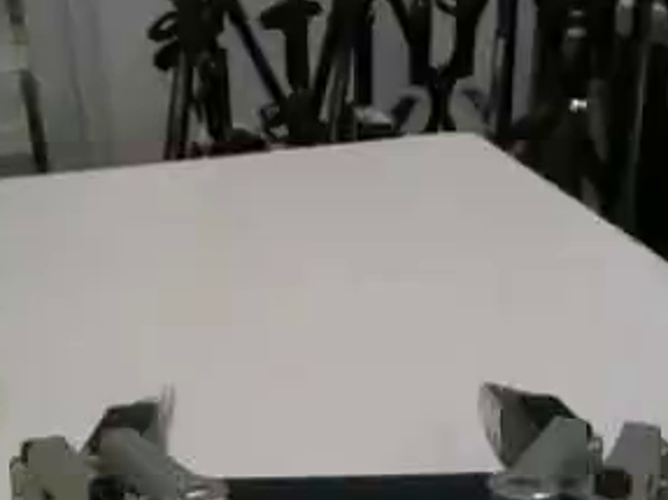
What's the camera depth reading for pixel (327, 222)?
A. 1157 mm
B. 406 mm
C. 576 mm
D. 816 mm
C
Range to pixel (126, 282)?
A. 774 mm
B. 1217 mm
C. 493 mm
C
Estimate the distance from the camera to pixel (226, 466).
A. 486 mm
B. 327 mm
B
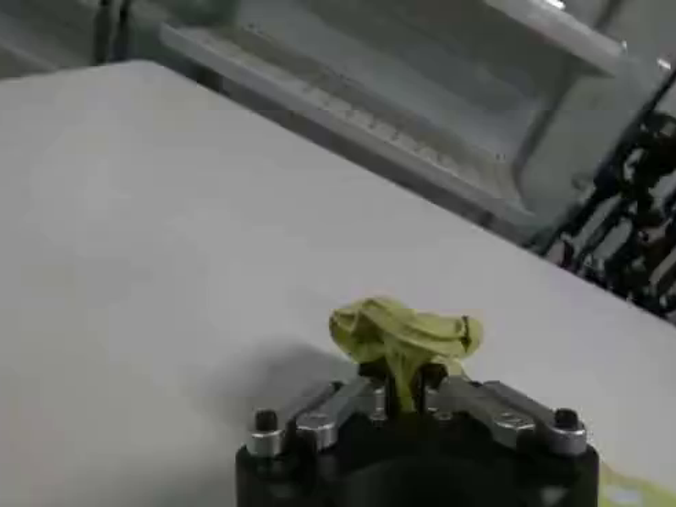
What's the camera depth reading for pixel (463, 178)?
A. 1072 mm
B. 619 mm
A
Range to pixel (291, 390)?
A. 1075 mm
B. 252 mm
C. 520 mm
B
Estimate the distance from the camera to pixel (124, 357).
A. 226 mm
B. 408 mm
C. 738 mm
A
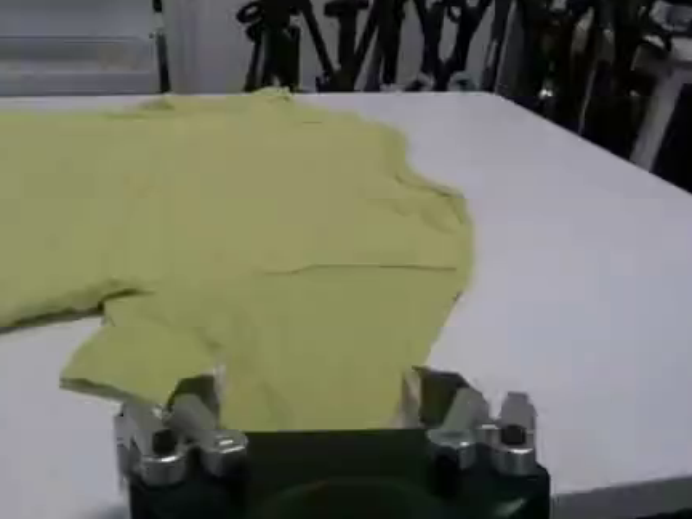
What's the camera depth reading for the tabletop at (623, 337)?
A. 277 mm
B. 130 mm
C. 589 mm
D. 1251 mm
A
Range to the T-shirt at (191, 225)?
A. 187 mm
B. 1200 mm
C. 347 mm
D. 646 mm
C
Estimate the distance from the camera to pixel (72, 348).
A. 237 mm
B. 369 mm
C. 152 mm
D. 574 mm
A
